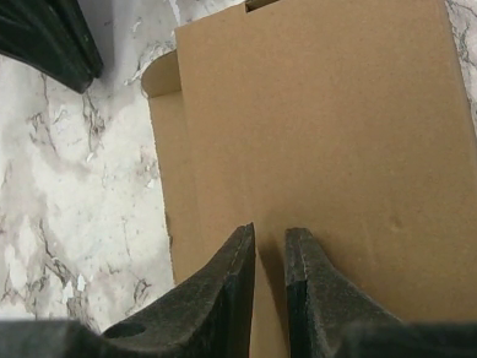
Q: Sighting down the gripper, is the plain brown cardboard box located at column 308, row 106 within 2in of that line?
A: Yep.
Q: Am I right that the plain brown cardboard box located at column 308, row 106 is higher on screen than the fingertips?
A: Yep.
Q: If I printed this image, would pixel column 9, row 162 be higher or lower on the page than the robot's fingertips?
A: Higher.
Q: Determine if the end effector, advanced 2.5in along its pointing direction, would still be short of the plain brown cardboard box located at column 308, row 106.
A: Nope.
